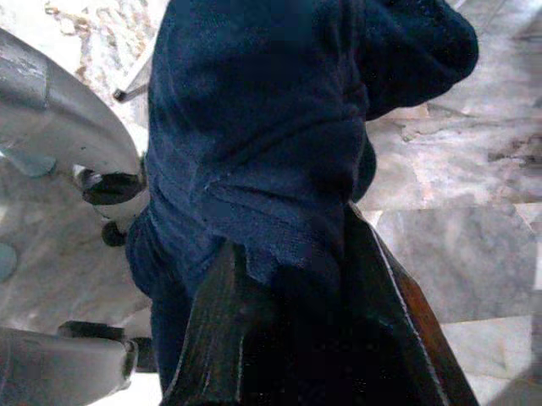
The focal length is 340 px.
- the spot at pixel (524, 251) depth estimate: 92 cm
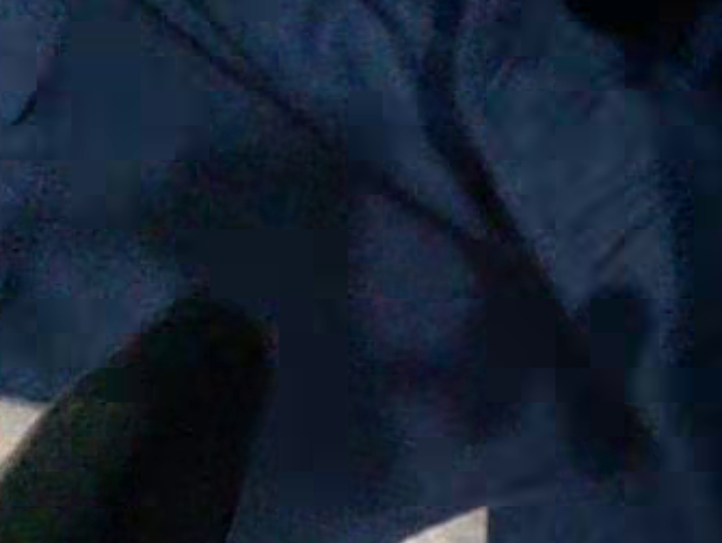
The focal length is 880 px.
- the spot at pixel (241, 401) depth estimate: 9 cm
